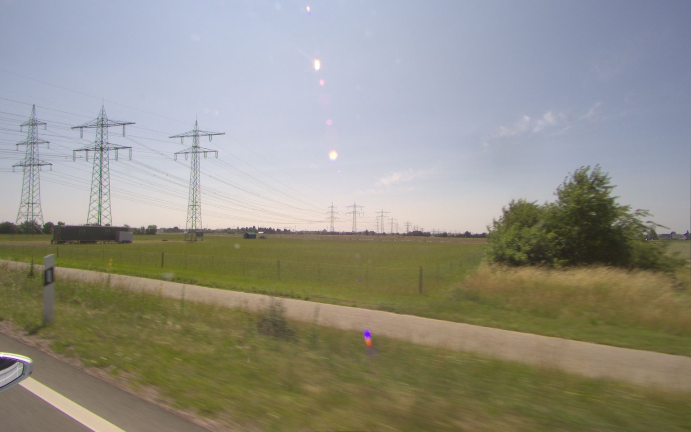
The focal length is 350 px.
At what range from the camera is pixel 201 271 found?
21.1 metres

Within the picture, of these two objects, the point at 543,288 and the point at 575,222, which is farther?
the point at 575,222

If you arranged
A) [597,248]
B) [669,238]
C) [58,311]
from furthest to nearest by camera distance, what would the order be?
[597,248], [669,238], [58,311]

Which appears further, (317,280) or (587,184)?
(587,184)

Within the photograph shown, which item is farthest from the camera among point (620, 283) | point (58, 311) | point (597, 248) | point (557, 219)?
point (557, 219)

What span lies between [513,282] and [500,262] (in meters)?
5.75

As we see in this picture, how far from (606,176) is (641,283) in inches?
332

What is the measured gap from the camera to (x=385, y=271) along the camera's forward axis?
2322 cm

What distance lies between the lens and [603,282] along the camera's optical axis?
47.0 feet

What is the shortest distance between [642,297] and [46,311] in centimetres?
1702

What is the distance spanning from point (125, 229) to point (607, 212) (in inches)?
3245

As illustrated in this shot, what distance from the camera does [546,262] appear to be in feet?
62.0

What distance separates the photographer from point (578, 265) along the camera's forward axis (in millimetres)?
20097

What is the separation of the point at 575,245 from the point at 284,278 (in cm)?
1771

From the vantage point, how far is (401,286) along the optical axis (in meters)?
17.1

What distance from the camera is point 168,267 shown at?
76.2 feet

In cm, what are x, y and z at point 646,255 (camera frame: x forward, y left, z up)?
(1763, -1498, -160)

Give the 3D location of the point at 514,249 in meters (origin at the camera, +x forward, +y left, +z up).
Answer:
(19.95, -9.50, -1.47)

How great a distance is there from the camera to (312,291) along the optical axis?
15152mm

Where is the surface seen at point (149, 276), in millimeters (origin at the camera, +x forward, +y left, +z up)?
(19657, 10948, -2877)

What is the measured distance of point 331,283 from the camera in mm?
17292

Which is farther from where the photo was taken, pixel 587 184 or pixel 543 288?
pixel 587 184

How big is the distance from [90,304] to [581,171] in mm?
24633
